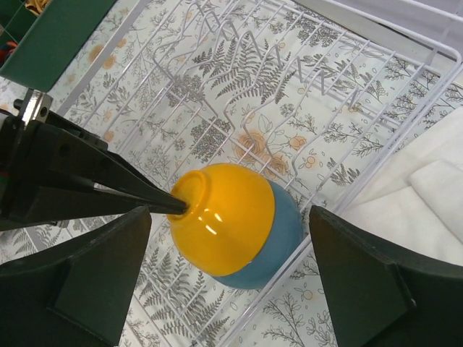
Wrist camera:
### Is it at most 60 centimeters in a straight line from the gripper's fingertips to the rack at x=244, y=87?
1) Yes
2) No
1) Yes

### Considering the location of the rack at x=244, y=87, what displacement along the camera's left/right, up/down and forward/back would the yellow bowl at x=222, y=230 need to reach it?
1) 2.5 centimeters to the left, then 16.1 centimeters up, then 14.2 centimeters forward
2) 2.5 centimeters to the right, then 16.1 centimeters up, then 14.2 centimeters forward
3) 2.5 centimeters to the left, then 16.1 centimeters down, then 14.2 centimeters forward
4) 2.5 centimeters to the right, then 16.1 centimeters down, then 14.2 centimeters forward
2) 2.5 centimeters to the right, then 16.1 centimeters up, then 14.2 centimeters forward

